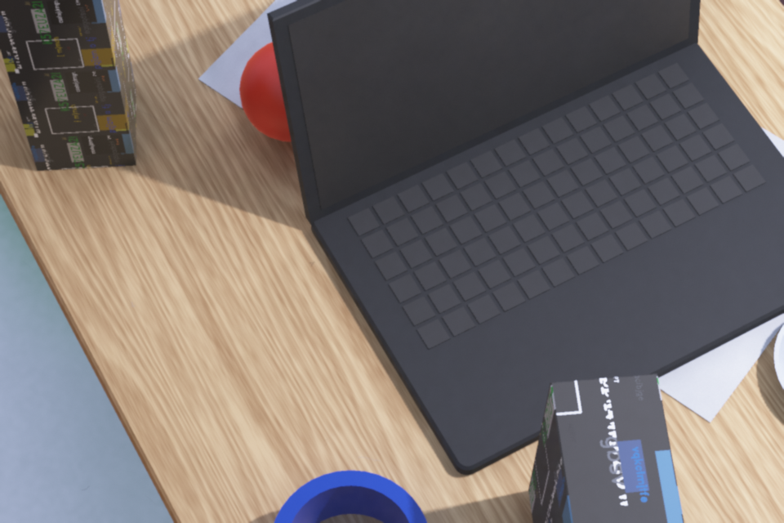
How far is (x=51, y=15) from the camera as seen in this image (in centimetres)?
112.4

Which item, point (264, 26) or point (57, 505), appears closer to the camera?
point (264, 26)

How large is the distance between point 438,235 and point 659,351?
0.542 ft

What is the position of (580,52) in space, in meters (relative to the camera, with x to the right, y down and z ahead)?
(0.128, -0.142, 1.264)

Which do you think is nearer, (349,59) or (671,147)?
(349,59)

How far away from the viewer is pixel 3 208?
219.4 centimetres

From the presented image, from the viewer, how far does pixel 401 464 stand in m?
1.180

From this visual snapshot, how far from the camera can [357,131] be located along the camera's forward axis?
1.207m

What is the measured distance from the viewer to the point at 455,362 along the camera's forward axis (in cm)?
120.1

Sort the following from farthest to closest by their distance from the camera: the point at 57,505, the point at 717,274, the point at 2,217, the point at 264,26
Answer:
the point at 2,217 → the point at 57,505 → the point at 264,26 → the point at 717,274

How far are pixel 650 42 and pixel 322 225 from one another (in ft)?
0.866

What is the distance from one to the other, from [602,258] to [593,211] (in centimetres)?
3.7

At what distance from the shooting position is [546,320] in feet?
3.989

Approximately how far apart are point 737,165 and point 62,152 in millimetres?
459

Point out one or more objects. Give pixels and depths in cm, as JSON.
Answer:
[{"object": "laptop", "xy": [529, 195], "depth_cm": 125.9}]

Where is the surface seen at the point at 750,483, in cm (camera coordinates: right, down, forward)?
(22.7, 14.0, 117.6)

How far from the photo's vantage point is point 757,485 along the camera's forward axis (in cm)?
117.6

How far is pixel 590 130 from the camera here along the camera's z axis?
128.6 centimetres
